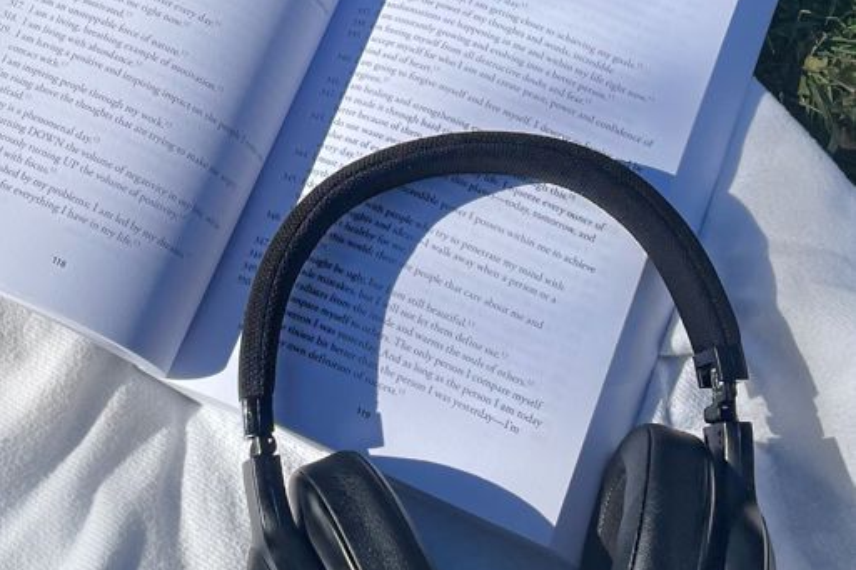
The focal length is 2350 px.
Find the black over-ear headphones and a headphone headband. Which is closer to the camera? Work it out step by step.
Black over-ear headphones: pixel (636, 539), depth ≈ 66.6 cm
Headphone headband: pixel (493, 160), depth ≈ 73.7 cm
Depths: 66.6 < 73.7
Answer: black over-ear headphones
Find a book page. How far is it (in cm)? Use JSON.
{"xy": [449, 259], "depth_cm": 75.8}
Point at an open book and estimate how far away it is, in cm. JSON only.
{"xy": [286, 57], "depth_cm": 78.3}
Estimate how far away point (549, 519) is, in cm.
72.0
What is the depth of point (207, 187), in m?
0.76
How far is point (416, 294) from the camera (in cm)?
75.4
